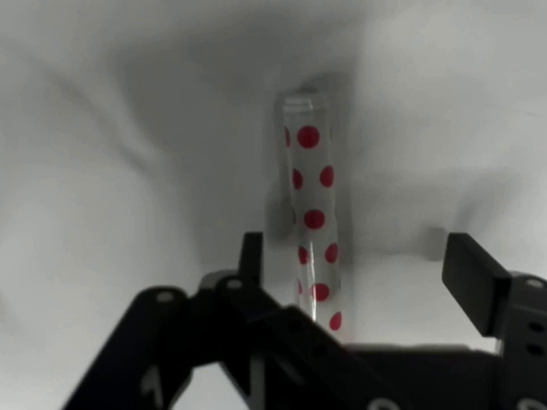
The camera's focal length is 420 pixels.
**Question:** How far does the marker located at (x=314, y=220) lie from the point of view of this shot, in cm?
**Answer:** 16.3 centimetres.

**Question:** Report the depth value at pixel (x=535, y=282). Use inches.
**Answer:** 4.7 inches.

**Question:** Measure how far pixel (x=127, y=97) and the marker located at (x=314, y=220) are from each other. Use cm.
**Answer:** 8.5 centimetres.

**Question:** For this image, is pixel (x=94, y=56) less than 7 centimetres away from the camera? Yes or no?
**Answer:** No.

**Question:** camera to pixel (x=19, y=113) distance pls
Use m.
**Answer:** 0.159 metres.

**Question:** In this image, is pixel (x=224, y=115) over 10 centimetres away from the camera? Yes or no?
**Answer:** Yes.

